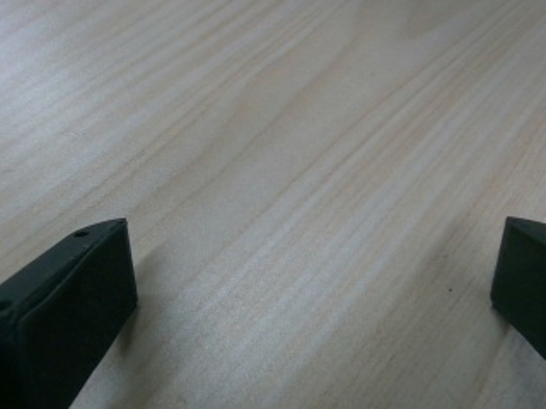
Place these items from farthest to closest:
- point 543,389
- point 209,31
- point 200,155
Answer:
point 209,31 > point 200,155 > point 543,389

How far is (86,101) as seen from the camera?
156 mm

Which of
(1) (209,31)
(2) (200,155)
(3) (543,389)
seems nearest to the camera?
(3) (543,389)

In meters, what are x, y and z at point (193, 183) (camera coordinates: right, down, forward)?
(-0.029, -0.008, 0.137)

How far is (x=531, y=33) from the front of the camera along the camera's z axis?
17.3 cm

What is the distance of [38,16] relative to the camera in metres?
0.181

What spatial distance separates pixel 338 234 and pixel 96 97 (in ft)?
0.377

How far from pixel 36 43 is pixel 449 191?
0.191 metres

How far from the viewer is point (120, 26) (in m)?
0.177

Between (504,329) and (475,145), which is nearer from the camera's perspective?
(504,329)

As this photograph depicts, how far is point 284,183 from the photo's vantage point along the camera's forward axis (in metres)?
0.137

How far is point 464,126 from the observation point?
0.148 metres

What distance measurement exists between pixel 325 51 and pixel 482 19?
82 millimetres

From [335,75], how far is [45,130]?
0.399ft

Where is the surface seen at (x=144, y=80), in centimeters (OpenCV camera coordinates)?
(-5.5, -5.3, 16.1)

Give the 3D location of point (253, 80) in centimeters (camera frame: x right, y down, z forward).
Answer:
(-0.8, -5.3, 16.0)

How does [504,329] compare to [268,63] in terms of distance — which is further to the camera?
[268,63]

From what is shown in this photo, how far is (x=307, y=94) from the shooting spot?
0.513 ft

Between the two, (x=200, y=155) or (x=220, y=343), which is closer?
(x=220, y=343)

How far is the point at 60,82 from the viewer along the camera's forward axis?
0.161m

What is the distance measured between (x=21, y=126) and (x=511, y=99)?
7.99 inches

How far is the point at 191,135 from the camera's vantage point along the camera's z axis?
14.7cm
